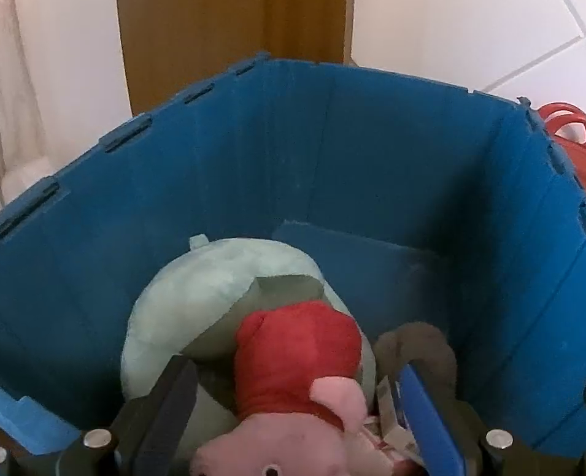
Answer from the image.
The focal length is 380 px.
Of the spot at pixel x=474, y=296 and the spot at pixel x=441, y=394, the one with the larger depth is the spot at pixel x=474, y=296.
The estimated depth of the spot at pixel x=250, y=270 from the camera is 344 millimetres.
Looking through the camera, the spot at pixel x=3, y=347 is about 193 millimetres away.
